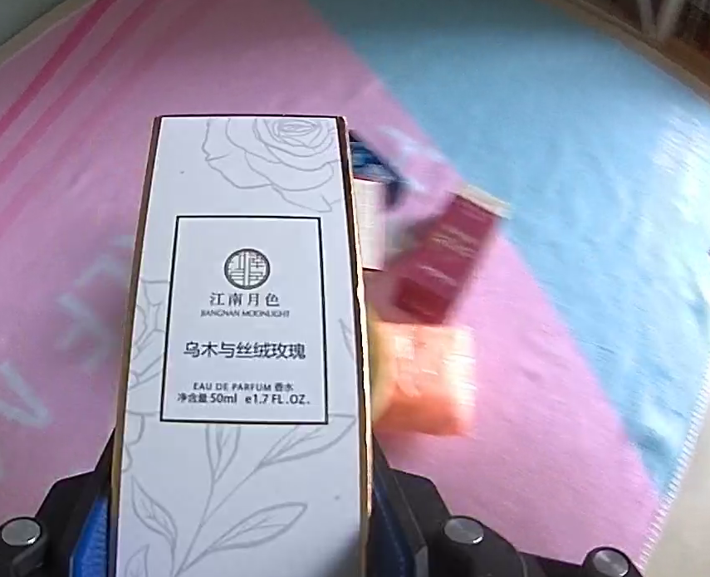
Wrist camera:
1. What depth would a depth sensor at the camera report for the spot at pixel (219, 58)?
33.5cm.
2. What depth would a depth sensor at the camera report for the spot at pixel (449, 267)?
22.6cm.
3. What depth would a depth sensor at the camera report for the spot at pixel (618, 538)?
19.8cm.
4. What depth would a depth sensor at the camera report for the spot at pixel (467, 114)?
31.6cm.
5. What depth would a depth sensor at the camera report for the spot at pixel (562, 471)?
21.3cm.
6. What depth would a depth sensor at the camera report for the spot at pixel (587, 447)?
21.9cm.
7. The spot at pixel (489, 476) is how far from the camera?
21.0cm.
